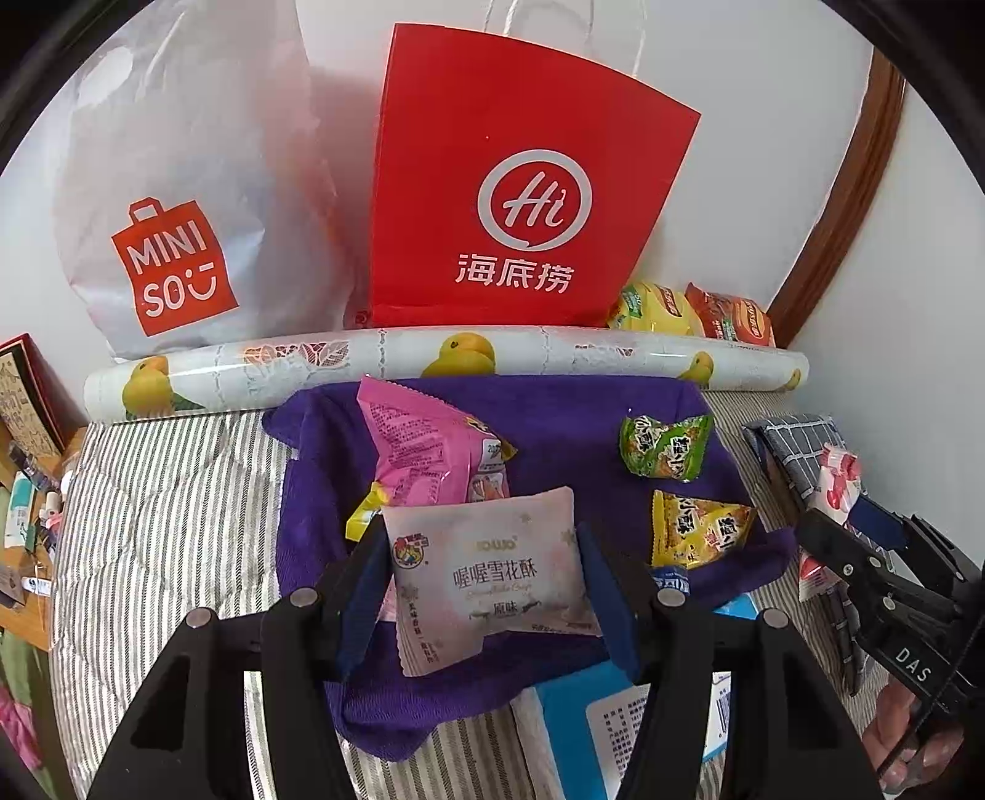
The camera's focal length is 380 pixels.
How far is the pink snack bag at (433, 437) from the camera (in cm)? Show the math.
Real size ~ 6.9 cm
Endpoints: (374, 444), (491, 432)
Apparent size = sqrt((491 - 374)**2 + (444 - 432)**2) = 118 px
Distance = focal length * real size / apparent size = 380 * 6.9 / 118 = 22.2 cm
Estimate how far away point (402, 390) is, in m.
0.221
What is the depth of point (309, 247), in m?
0.225
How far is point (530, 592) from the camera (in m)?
0.097
